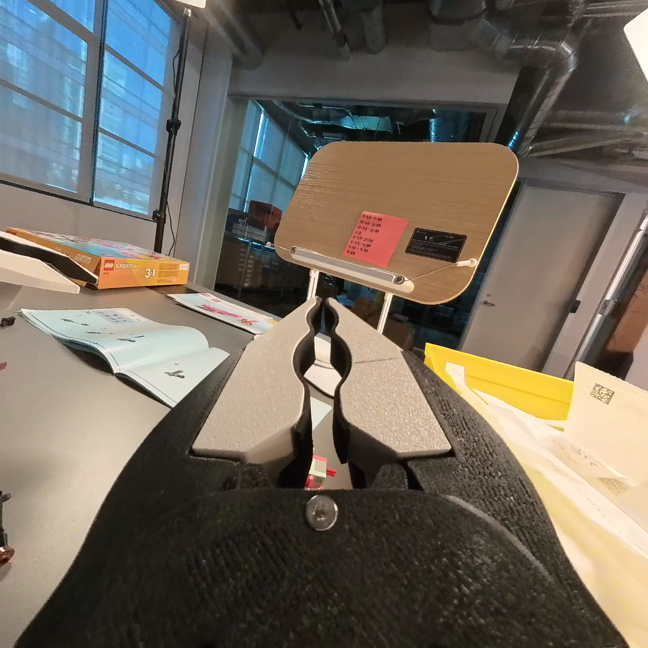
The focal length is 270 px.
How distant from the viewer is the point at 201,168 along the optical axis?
10.698 ft

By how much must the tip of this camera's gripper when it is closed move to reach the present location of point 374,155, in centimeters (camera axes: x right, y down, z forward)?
(8.3, -26.4, 29.4)

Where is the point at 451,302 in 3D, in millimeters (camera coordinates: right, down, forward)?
(1915, -317, 4085)

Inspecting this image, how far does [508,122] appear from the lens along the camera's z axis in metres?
2.63

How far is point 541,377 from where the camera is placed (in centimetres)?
30.6

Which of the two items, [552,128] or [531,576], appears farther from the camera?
[552,128]

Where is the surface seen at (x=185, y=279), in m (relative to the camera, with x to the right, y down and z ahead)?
(-0.373, -0.120, 0.734)

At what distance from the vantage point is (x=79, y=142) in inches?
97.39

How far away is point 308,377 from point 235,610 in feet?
1.12

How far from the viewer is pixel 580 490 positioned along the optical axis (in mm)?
144

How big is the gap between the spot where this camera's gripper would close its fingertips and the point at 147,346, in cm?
26.5

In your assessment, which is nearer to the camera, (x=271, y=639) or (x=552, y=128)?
(x=271, y=639)

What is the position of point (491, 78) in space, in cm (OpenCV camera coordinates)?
(135.8, -199.2, 220.3)

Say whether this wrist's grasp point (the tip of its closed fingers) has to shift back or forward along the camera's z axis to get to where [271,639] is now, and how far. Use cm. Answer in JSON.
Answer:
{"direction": "back", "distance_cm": 11.6}

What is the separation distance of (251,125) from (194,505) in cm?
518.1

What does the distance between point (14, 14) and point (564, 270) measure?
18.031ft

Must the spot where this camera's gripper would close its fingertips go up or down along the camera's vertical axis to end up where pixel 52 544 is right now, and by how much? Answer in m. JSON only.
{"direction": "down", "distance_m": 0.120}

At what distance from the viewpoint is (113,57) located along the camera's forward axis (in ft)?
8.19

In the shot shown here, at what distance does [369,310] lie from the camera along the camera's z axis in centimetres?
329.5

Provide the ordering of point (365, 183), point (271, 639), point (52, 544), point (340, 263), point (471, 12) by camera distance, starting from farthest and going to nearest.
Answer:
point (471, 12) > point (365, 183) > point (340, 263) > point (52, 544) > point (271, 639)

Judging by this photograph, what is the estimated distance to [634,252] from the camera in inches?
125.52

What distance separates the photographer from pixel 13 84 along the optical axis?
2.04 m

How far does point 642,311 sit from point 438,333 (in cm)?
236.3

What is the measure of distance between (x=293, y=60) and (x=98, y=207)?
2.50 meters

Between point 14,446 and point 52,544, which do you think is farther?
point 14,446

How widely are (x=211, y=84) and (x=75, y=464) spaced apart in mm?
4204

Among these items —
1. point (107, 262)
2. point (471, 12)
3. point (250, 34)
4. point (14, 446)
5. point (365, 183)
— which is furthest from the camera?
point (250, 34)
